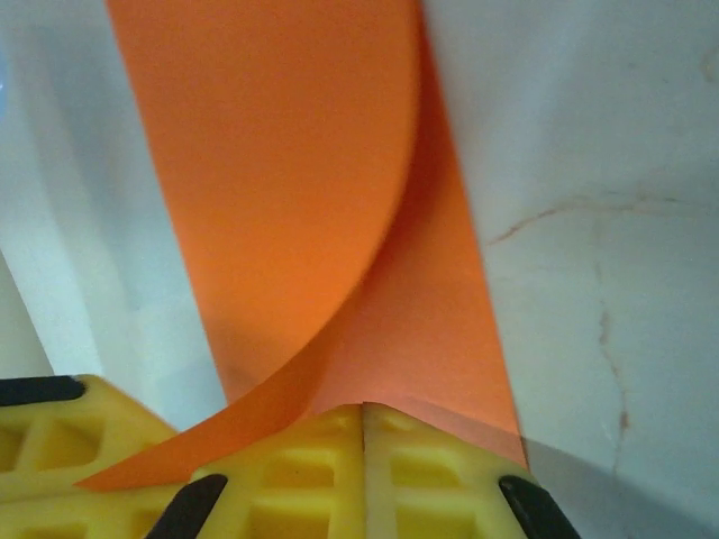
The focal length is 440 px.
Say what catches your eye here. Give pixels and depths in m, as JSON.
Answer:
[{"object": "sheet", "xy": [280, 168], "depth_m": 0.106}]

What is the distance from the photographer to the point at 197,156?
0.433 ft

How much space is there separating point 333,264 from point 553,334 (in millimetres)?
51

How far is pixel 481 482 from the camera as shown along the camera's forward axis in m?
0.06

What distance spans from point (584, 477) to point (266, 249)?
0.09 metres

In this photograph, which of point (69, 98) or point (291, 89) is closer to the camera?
point (291, 89)

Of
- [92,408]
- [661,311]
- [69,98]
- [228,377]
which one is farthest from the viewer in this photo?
[69,98]

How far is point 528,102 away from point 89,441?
101mm

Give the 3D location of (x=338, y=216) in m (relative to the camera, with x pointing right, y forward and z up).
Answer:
(-0.004, 0.097, 0.012)

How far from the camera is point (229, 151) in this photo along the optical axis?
119 millimetres

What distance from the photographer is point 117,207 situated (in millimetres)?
197

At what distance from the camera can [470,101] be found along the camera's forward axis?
69 mm

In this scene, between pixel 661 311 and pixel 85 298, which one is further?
pixel 85 298

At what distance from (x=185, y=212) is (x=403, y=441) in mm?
112

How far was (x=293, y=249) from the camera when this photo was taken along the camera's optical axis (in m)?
0.11

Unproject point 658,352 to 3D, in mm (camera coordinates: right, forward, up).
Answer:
(43, 62, -12)

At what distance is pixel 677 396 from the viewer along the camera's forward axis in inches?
2.46

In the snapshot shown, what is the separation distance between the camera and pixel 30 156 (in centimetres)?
27.8
